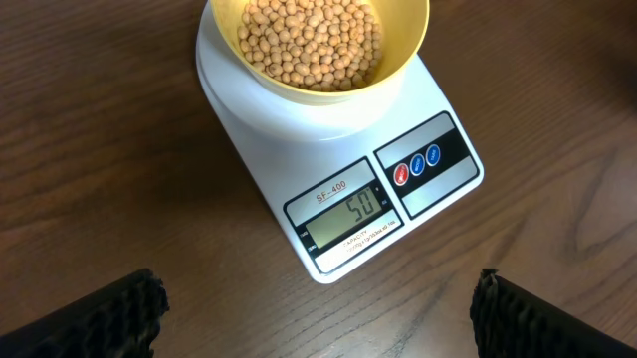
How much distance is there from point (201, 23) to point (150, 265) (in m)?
0.16

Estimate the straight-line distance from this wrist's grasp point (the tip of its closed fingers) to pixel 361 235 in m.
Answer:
0.13

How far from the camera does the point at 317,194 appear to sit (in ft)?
0.71

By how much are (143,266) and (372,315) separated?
0.524 ft

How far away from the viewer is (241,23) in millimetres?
199

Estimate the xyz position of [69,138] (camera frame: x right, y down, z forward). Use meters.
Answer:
(-0.175, -0.028, 0.221)

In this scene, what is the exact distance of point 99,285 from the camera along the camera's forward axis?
207mm

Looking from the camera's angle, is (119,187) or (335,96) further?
(119,187)

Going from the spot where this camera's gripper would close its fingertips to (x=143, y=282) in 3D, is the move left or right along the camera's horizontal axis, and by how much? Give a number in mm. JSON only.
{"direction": "left", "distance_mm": 46}

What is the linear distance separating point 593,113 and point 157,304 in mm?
361

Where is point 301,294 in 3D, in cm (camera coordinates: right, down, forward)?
(-1.4, 8.0, 22.4)

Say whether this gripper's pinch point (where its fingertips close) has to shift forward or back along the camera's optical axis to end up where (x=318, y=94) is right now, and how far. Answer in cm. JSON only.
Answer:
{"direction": "forward", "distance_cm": 7.1}

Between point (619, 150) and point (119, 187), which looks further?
point (619, 150)

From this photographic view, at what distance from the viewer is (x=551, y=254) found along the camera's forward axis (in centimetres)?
25.5

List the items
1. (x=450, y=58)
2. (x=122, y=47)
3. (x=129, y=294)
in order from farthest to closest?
(x=450, y=58) → (x=122, y=47) → (x=129, y=294)

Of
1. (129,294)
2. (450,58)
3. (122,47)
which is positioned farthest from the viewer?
(450,58)

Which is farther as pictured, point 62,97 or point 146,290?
point 62,97

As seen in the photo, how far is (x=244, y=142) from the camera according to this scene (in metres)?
0.21

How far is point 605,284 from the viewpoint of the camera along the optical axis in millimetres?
257

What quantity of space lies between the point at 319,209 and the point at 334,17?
12.8 centimetres

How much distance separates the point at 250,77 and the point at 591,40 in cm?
32.0

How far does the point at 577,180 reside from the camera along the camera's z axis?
27.0 centimetres

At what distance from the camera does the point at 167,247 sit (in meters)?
0.22

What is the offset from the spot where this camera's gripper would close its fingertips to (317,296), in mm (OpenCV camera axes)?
(-2, 48, 129)

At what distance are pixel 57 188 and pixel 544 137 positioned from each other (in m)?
0.38

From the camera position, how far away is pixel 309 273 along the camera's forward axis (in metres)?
0.21

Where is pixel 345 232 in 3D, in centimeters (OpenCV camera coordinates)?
(1.6, 3.5, 21.7)
